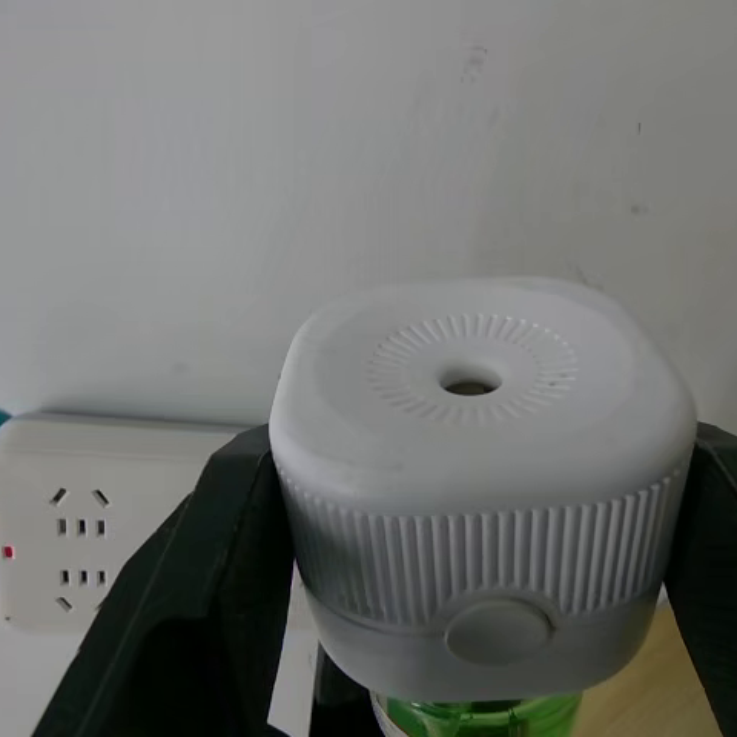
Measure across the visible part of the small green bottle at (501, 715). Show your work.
Physical span ≈ 3.3 cm
Opposite edges: (376, 715), (575, 715)
Span in the image = 575 - 376 = 199 px
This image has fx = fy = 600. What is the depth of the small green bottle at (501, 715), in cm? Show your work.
Distance = focal length × physical span / span in the image = 600 × 3.3 / 199 = 9.9 cm
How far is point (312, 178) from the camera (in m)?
0.188
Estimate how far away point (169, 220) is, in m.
0.185
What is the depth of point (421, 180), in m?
0.195
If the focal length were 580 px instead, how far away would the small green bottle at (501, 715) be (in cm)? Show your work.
Distance = focal length × physical span / span in the image = 580 × 3.3 / 199 = 9.6 cm
